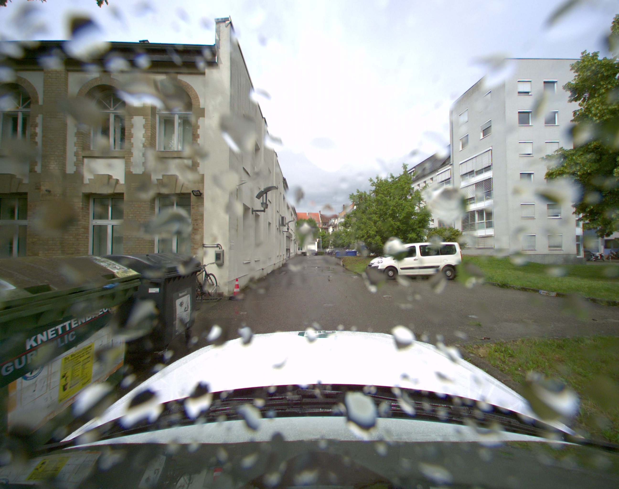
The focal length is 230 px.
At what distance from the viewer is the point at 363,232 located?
64.2 ft

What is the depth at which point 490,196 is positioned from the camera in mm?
24990

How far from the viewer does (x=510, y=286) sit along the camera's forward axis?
8.90 meters

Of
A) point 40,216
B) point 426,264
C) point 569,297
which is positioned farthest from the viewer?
point 426,264

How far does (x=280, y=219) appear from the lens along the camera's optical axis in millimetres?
20422

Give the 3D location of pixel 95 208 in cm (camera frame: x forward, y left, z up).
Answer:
(764, 721, 112)

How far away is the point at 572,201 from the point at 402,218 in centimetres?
942

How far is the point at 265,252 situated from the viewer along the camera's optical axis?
43.2 feet

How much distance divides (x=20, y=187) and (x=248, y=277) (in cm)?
760

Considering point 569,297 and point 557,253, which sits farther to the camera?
point 557,253

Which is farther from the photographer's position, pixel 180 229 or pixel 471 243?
pixel 471 243

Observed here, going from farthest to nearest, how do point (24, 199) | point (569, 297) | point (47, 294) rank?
point (24, 199) > point (569, 297) > point (47, 294)

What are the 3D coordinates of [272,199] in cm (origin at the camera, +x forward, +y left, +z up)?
(1607, 290, 298)

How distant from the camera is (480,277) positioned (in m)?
10.6

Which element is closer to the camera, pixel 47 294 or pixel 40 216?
pixel 47 294

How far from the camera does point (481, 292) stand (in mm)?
7606

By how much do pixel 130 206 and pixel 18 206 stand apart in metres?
4.61

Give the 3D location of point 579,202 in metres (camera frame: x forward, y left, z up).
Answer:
(10.70, -12.27, 1.83)

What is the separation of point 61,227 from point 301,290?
776 cm

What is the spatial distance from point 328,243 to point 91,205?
63.2 metres

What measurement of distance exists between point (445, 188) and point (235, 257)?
32692mm

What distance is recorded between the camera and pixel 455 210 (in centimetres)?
2973

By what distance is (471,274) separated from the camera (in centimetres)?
1178
